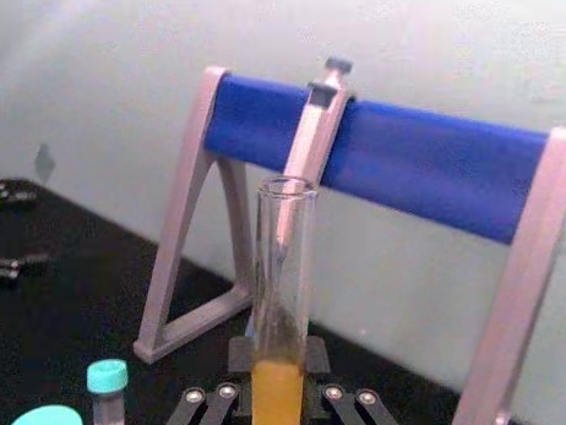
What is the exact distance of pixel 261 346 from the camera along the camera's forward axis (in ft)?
0.452

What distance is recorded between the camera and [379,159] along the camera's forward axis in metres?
0.338

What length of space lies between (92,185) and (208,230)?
0.261 m

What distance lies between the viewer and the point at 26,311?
0.511m

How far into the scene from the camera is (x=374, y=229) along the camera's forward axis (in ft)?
1.612

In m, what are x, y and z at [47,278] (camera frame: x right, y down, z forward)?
(-0.291, 0.082, 0.578)

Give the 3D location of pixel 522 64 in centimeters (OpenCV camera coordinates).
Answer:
(18.5, -11.5, 37.9)

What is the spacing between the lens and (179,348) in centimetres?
48.8

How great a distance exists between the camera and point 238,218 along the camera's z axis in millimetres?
518

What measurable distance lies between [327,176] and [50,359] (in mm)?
317

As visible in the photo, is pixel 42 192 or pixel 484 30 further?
pixel 42 192

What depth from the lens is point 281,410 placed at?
143 millimetres

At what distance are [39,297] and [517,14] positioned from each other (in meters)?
0.549

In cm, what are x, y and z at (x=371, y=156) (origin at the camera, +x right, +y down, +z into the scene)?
(6.2, -4.0, 34.1)

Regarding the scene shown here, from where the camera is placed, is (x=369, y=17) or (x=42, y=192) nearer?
(x=369, y=17)

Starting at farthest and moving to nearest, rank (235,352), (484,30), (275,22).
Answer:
(275,22)
(484,30)
(235,352)

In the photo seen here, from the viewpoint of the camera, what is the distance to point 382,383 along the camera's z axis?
0.475 metres

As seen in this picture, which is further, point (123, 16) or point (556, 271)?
point (123, 16)

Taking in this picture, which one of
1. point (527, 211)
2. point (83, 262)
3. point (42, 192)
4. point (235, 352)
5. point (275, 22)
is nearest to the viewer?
point (235, 352)

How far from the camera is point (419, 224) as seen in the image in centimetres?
46.4

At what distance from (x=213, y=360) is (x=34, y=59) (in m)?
0.613

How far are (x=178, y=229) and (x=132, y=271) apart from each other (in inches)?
8.35

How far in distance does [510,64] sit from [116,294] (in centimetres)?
46.9
